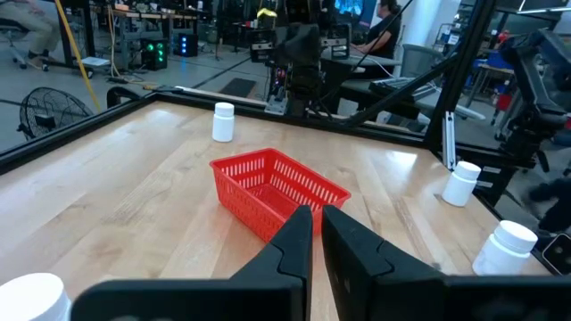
<question>Which sideways error, right or left from the camera's view, does the cap located at (34, 299) have when the gripper is the reference?</question>
<answer>Left</answer>
<question>Which side should I shove the cap located at (34, 299) from, right or left, so it slides out of the frame across the closer side edge?</question>
<answer>Right</answer>
